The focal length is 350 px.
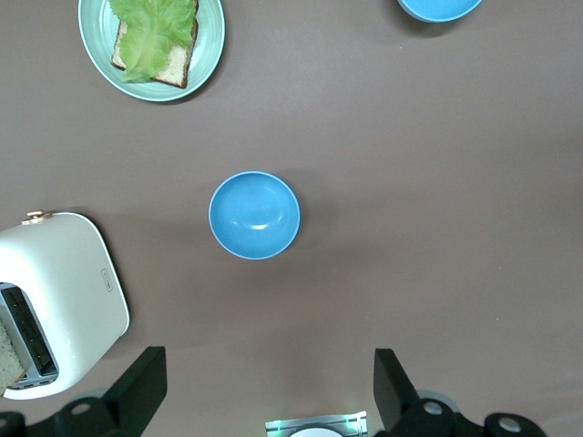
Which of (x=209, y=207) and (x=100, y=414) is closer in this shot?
(x=100, y=414)

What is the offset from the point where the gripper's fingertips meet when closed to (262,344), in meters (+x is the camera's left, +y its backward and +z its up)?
(0.046, -0.469, -0.157)

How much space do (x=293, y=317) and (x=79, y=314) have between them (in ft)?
1.075

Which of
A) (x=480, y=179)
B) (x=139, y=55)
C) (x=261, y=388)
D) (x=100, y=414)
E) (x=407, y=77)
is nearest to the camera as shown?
(x=100, y=414)

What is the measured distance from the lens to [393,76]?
0.522m

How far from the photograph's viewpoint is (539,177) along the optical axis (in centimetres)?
56.1

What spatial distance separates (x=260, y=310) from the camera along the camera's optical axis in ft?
2.023

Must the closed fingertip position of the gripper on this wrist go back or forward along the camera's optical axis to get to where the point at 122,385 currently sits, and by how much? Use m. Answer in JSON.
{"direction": "back", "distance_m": 0.047}

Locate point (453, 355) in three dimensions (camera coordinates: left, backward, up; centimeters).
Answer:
(-29.0, -64.1, -24.3)

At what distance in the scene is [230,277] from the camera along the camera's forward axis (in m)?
0.601

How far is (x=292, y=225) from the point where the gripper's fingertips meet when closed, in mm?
381

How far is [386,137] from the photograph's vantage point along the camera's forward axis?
54.5cm

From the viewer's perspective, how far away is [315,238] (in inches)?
23.00

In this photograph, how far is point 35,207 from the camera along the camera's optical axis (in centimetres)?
56.9

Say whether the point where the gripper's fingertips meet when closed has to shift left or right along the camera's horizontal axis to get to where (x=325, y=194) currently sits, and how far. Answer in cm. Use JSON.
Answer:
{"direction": "right", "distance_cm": 6.0}

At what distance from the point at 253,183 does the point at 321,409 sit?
449 mm

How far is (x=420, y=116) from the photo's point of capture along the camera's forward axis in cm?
53.7

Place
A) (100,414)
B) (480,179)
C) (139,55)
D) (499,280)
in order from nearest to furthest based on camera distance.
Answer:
1. (100,414)
2. (139,55)
3. (480,179)
4. (499,280)

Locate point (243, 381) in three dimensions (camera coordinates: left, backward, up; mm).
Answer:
(94, -653, -297)

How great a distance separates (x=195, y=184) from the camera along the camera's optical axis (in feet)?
1.842

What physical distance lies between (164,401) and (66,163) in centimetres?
46.1

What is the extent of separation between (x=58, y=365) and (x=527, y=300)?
2.423 feet

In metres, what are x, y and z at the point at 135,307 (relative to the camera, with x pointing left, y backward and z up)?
(0.278, -0.614, -0.149)

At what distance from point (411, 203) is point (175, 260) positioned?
0.402 metres

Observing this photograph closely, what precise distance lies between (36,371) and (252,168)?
410 millimetres

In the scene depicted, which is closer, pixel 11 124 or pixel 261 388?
pixel 11 124

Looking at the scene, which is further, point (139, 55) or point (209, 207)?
point (209, 207)
